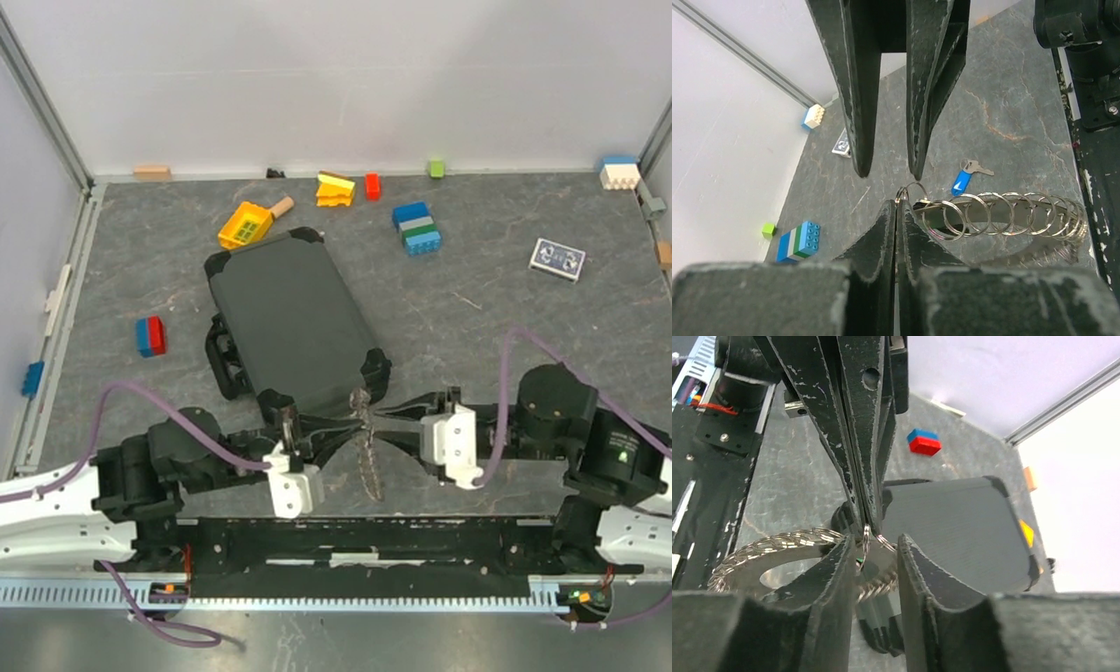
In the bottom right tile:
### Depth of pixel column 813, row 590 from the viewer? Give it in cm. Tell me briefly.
From the lens, pixel column 813, row 590 is about 7.9 cm away.

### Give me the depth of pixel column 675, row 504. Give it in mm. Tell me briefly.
Seen from the camera, pixel column 675, row 504 lies at a depth of 345 mm.

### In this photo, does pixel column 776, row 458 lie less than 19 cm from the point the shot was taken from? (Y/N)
N

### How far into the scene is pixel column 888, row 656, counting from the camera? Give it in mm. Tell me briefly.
The z-distance from the camera to pixel column 888, row 656 is 422 mm.

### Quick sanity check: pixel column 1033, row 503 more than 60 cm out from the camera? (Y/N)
Y

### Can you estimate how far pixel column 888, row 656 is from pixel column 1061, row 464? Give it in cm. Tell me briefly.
A string stretched from pixel column 1061, row 464 to pixel column 888, row 656 would measure 70.1 cm.

